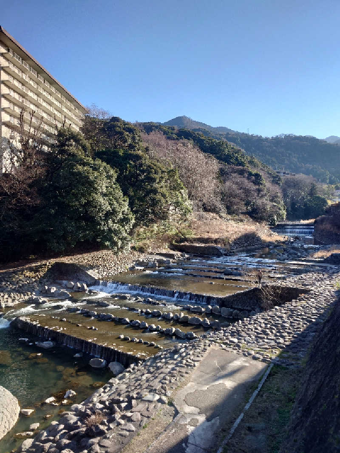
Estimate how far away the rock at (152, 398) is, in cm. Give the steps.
Edge pixels: (142, 397), (159, 397)
True size ≈ 29.0 cm
Size in the image = 159 - 142 = 17 px
Focal length ≈ 310 px
Depth = focal length × true size / size in the image = 310 × 29.0 / 17 = 528.8 cm
